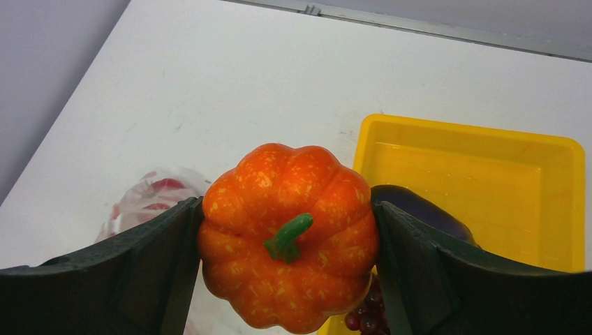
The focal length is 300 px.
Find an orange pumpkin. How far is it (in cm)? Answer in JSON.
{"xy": [288, 270], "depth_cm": 11.6}
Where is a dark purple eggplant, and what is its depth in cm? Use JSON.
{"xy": [399, 195], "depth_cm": 35.8}
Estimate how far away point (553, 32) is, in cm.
42.9
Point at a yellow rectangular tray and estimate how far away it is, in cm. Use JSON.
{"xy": [498, 176], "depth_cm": 39.9}
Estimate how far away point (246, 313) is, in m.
0.119
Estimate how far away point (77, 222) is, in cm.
52.7
